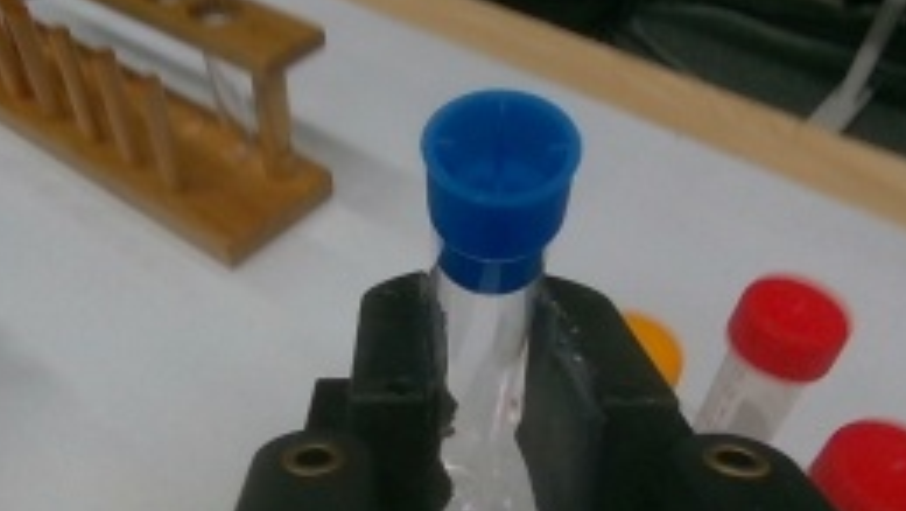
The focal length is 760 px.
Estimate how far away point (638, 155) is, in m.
0.40
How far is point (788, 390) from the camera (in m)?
0.15
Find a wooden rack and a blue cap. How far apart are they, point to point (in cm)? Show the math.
Wooden rack: at (218, 176), depth ≈ 35.0 cm
Blue cap: at (501, 141), depth ≈ 6.5 cm
Difference across the image ≈ 10.3 cm
Depth difference = 35.0 - 6.5 = 28.5 cm
Distance = √(difference across the image² + depth difference²) = √(10.3² + 28.5²) = 30.3 cm
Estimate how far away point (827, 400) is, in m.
0.29
